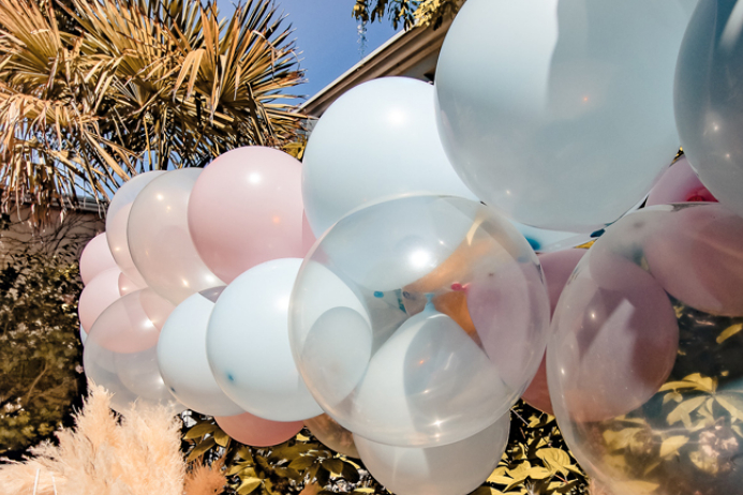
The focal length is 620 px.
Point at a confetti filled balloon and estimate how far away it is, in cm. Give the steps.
Position in the image: (419, 320)
Endpoints: (307, 385), (532, 253)
Apparent span = sqrt((532 - 307)**2 + (385 - 253)**2) = 261 px
True span ~ 31.0 cm
Distance = focal length * true span / apparent span = 620 * 31.0 / 261 = 73.6 cm
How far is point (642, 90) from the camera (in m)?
0.601
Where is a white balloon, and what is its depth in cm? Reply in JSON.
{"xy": [562, 85], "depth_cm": 60.8}
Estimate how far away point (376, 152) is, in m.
0.819
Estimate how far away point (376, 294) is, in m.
0.744
